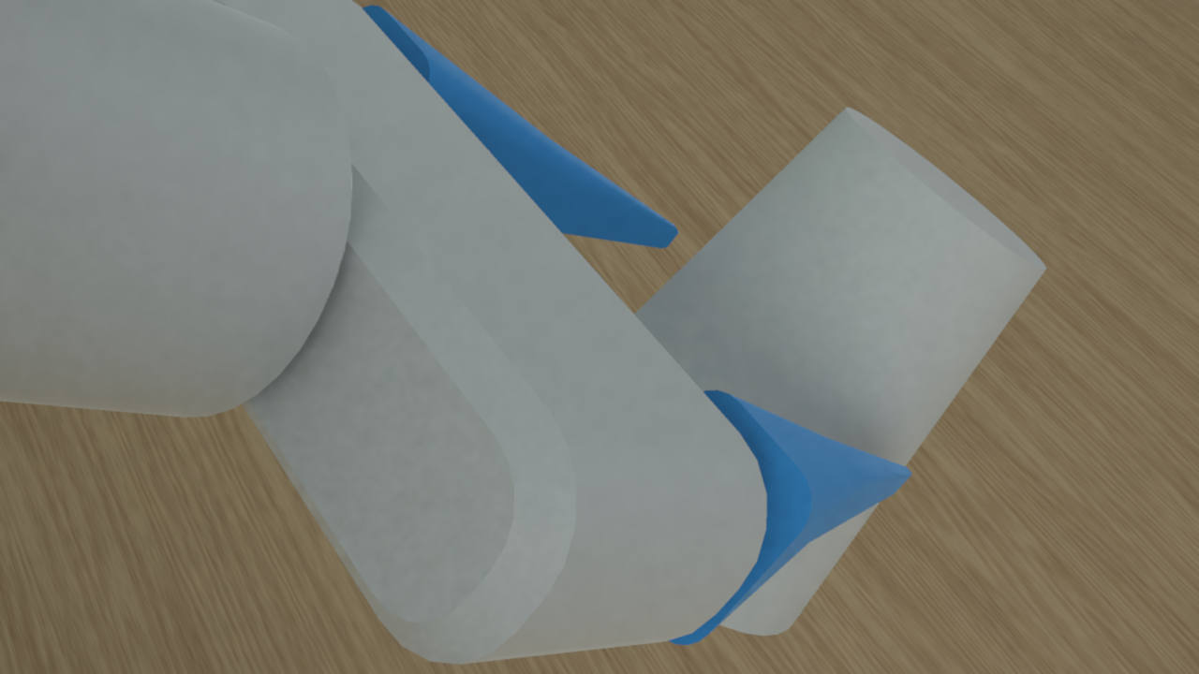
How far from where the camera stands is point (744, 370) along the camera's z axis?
29.7 centimetres

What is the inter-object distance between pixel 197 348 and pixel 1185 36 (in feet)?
9.691

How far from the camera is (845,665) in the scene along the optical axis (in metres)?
1.512

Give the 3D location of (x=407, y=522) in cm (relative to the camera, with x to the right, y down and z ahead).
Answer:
(-2.3, 2.2, 16.3)

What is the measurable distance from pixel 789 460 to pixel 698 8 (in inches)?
94.15

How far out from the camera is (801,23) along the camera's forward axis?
99.83 inches

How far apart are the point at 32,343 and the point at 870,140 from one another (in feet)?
0.633

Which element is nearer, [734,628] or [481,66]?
[734,628]

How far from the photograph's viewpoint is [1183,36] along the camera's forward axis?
2.776m

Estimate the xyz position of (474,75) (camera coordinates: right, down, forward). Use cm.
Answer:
(-20.2, -42.3, 222.2)

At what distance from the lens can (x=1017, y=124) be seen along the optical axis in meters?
2.411

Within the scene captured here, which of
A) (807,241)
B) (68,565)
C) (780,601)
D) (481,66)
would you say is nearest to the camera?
(807,241)

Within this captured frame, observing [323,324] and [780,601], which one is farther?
[780,601]

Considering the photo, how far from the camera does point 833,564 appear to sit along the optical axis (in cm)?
32.6

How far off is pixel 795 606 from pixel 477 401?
0.182m

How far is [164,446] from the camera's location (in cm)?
156.4

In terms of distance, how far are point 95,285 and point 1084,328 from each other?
2029 mm

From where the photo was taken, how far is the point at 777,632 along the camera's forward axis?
1.068ft

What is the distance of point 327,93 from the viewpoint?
173 mm

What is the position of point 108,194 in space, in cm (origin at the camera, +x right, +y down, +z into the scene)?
(-5.1, -1.5, 14.4)

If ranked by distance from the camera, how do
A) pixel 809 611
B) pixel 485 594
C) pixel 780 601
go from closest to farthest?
pixel 485 594 → pixel 780 601 → pixel 809 611
